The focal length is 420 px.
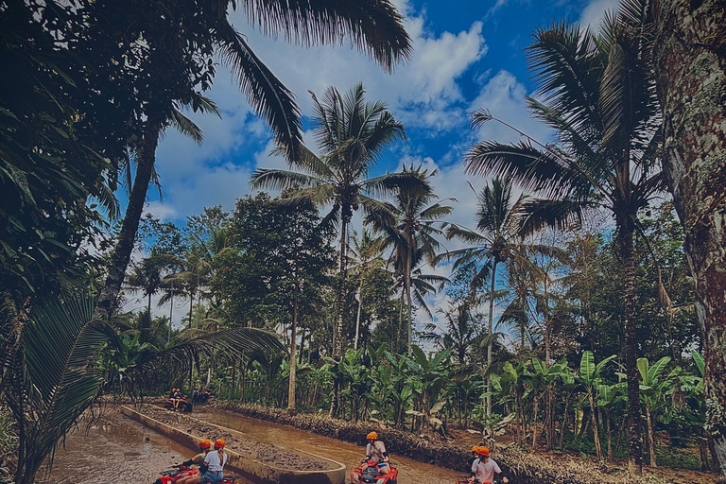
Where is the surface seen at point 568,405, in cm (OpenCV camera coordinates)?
(559, 443, 1138)

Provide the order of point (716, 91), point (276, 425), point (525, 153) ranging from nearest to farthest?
point (716, 91)
point (525, 153)
point (276, 425)

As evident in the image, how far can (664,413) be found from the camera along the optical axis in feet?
35.7

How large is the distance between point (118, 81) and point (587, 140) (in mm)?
9236

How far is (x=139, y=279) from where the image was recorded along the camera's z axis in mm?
32156

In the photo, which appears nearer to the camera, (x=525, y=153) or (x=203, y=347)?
(x=203, y=347)

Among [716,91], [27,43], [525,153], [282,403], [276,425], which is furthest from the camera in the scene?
[282,403]

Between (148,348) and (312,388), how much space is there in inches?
284

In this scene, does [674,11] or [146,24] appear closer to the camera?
[674,11]

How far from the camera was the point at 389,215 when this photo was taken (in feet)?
60.6

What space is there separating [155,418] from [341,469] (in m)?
9.64

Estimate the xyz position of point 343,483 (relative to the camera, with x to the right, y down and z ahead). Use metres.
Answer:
(-0.37, 4.61, 7.99)

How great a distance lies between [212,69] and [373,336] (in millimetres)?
25858

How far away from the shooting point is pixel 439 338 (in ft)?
86.5

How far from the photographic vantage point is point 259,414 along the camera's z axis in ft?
57.7

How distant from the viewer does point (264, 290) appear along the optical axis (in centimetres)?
1814

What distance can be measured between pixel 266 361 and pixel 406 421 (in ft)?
20.5

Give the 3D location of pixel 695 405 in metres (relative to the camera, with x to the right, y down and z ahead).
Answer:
(8.50, 4.17, 10.70)

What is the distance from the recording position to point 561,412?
12633 mm

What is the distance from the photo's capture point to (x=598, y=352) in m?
15.8

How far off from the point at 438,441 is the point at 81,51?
11.2m

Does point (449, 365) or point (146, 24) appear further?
point (449, 365)

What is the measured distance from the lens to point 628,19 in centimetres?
708
